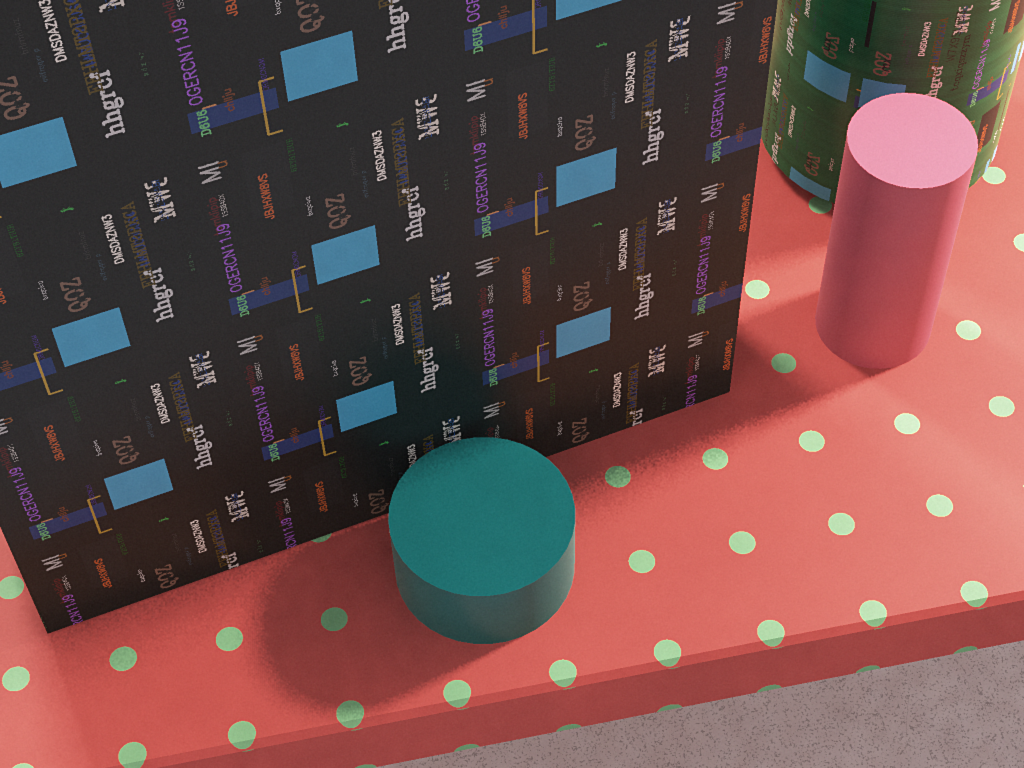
How far is the cylinder at pixel [893, 228] from me, looking through this camera? Report lengths in centimetres. Tell me briefly. -> Roughly 54.3 centimetres from the viewpoint.
What's the depth of the point at [487, 378] in this frame? Report lengths in centimetres. Tell me briefly. -> The point at [487, 378] sits about 53.5 centimetres away.
How far from the point at [208, 705] is the cylinder at pixel [893, 228]? Report lengths in centimetres. Tell me briefly. -> Straight line: 23.3 centimetres.
Kindly provide the distance between the point at [933, 236] and the point at [713, 208]. Report lengths in centimetres. Tell me briefly. -> Close to 7.3 centimetres.
distance camera the point at [680, 160]
Report lengths in centimetres. Tell me briefly. -> I'd estimate 49.4 centimetres.
